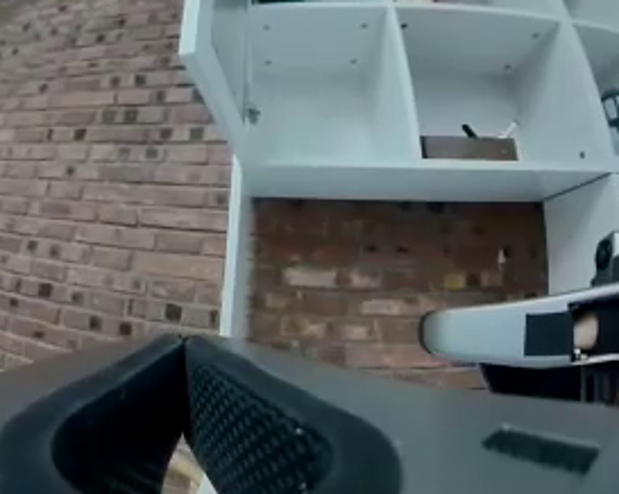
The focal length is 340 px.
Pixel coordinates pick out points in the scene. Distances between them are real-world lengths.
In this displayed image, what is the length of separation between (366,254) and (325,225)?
116 millimetres

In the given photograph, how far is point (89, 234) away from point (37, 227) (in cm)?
17.8

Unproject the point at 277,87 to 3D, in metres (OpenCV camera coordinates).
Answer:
(-0.060, -0.388, 0.792)

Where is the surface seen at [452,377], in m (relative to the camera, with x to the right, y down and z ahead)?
(0.344, 0.308, 0.853)

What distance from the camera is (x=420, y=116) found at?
0.824 metres

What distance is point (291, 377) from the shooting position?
9.0 centimetres

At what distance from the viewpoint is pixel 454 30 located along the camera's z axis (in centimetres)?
65.7

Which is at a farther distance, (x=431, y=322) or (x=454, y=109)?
(x=454, y=109)

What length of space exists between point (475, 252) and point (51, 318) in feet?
3.567

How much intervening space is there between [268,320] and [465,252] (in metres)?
0.494

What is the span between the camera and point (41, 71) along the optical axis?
78.1 cm

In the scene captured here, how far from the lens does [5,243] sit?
0.740 meters

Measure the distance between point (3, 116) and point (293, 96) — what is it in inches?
37.36

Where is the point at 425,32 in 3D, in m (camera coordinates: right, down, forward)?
(0.272, -0.425, 0.664)

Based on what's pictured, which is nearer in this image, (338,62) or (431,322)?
(431,322)

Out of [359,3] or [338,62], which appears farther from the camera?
[338,62]

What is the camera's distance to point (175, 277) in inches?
31.49

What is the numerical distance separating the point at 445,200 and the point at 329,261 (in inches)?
11.70

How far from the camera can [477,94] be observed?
846 mm

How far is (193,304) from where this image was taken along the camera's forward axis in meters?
0.803

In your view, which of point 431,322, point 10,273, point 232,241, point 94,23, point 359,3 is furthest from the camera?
point 94,23

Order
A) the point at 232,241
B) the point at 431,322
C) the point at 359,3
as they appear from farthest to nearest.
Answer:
the point at 359,3
the point at 232,241
the point at 431,322

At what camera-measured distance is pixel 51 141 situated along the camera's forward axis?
0.774 metres
